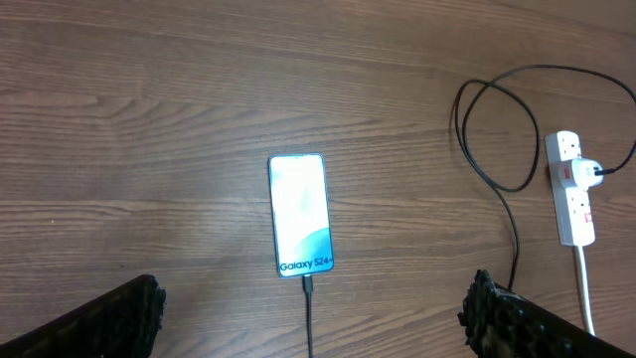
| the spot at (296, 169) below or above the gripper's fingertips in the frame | above |
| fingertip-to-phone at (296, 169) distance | 0.342 m |
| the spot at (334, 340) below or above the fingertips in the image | below |
